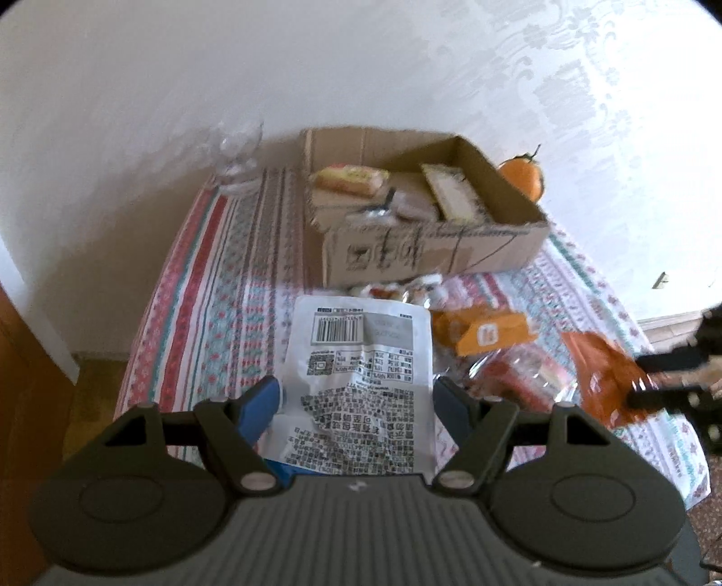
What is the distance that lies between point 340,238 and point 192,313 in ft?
0.499

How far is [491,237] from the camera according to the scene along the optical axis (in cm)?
30.4

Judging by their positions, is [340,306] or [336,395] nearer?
[336,395]

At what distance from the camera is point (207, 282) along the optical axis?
0.312 m

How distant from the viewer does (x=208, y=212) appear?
0.397 metres

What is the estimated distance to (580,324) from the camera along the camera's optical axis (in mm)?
314

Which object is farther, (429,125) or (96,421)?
(96,421)

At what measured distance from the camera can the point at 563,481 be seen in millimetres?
53

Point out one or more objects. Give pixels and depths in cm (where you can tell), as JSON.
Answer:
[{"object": "cardboard box", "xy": [433, 244], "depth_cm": 29.5}, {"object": "clear glass dish", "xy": [239, 153]}, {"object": "white snack packet", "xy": [361, 374], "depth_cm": 14.9}, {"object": "yellow-orange packet", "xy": [488, 331], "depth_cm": 23.0}, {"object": "striped tablecloth", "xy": [203, 293], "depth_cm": 30.0}]

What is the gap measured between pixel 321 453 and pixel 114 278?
66.7cm

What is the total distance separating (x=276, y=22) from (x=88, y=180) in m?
0.402

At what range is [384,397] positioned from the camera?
14.3 centimetres

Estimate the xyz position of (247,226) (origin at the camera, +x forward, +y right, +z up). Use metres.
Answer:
(0.380, -0.132, 0.091)

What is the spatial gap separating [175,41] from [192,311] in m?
0.381

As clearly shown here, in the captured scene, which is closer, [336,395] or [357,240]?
[336,395]

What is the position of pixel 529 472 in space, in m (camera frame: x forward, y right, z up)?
(0.057, 0.036, -0.036)

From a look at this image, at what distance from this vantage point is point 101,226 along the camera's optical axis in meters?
0.477

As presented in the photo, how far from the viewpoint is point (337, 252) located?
0.281 meters
